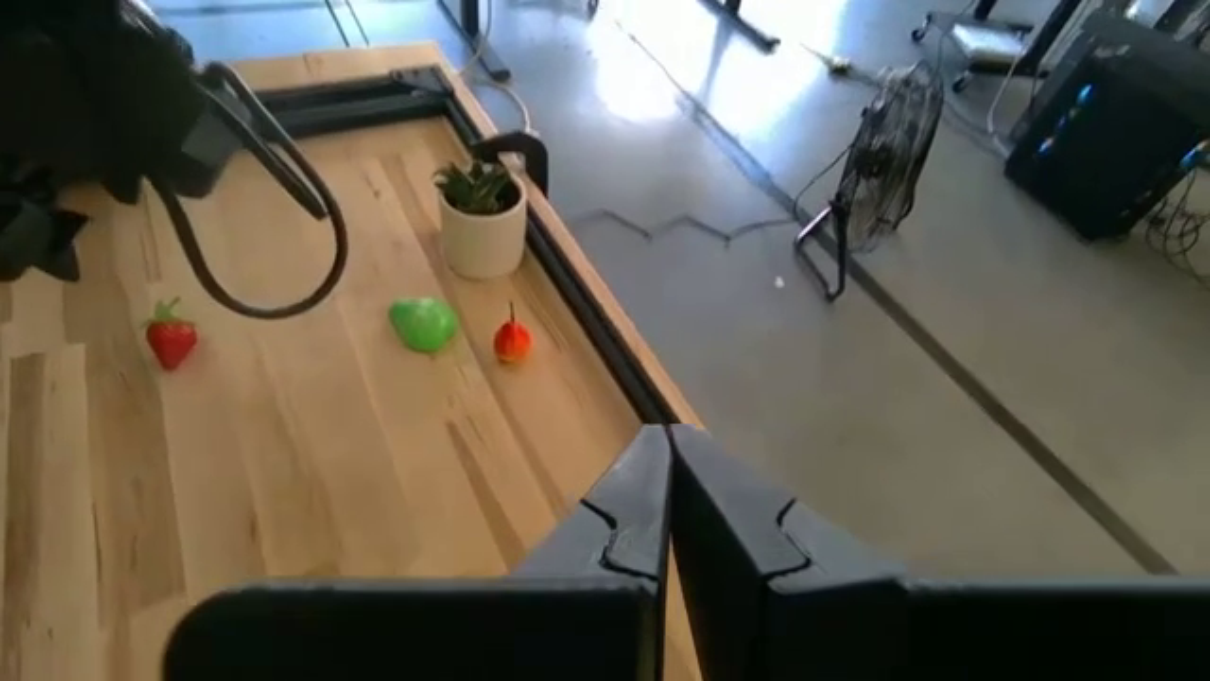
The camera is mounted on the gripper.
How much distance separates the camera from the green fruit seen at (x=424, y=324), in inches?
19.7
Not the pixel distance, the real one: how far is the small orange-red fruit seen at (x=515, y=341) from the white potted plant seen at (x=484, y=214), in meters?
0.120
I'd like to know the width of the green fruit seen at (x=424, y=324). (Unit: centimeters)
5.4
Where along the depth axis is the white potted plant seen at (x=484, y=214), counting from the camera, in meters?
0.532
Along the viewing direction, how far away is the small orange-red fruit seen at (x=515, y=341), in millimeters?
497
